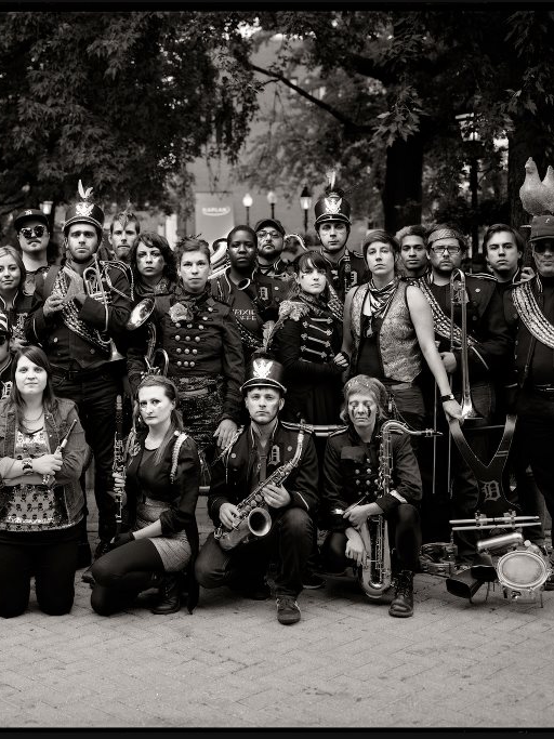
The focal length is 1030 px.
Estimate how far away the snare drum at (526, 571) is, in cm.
540.6
